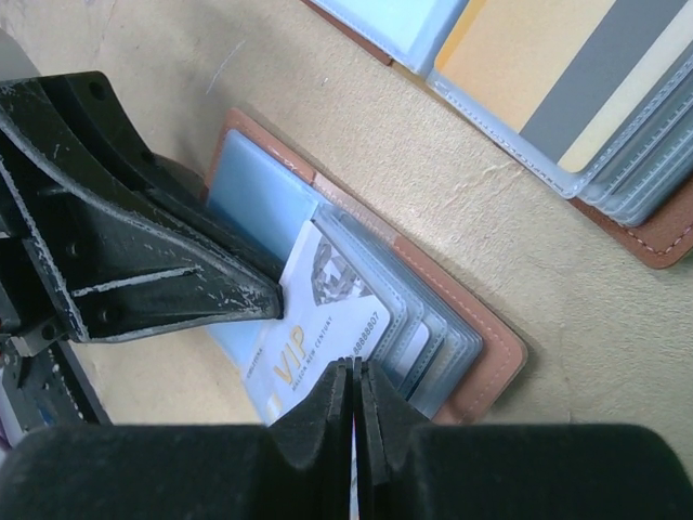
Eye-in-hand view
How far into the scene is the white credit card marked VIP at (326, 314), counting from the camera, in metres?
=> 0.165 m.
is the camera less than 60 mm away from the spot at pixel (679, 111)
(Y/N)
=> N.
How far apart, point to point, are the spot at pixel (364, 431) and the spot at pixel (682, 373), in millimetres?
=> 87 mm.
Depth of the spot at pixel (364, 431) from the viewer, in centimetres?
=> 8.3 cm.
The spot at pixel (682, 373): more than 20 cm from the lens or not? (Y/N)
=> N.
